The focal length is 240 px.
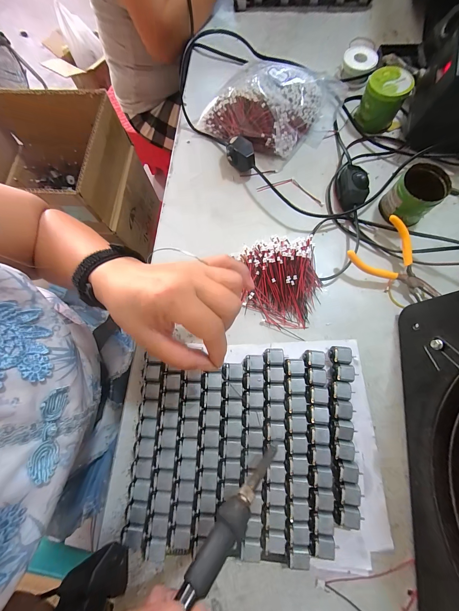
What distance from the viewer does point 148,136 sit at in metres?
0.689

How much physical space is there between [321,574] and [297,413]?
0.492 ft

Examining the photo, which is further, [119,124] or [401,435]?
[119,124]

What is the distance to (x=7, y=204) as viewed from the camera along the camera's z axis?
0.250m

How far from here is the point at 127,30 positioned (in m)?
0.504

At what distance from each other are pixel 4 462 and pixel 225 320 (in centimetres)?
18.7

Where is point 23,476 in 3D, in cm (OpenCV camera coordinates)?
(-15.0, 12.5, 17.4)

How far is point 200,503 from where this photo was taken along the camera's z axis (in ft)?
0.792

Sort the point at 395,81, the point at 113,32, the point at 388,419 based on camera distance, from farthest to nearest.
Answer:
the point at 113,32 > the point at 395,81 > the point at 388,419

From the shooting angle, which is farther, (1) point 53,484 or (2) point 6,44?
(2) point 6,44

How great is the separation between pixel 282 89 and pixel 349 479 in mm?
494

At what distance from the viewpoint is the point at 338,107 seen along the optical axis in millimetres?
377

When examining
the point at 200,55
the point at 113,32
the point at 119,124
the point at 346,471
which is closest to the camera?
the point at 346,471

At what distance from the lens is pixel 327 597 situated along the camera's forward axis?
0.229 meters

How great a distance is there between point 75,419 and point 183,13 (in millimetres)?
682

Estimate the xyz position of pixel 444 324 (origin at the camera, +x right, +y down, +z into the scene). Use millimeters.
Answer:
(215, 19, 239)

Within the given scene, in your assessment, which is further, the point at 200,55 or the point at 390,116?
the point at 200,55

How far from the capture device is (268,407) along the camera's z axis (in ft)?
0.864

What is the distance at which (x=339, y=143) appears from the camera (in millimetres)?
365

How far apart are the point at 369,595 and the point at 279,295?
30.7 centimetres

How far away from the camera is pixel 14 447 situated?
176 mm

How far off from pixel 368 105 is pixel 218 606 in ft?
2.065

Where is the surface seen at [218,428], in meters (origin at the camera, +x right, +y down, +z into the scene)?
(-0.012, 0.135, 0.262)
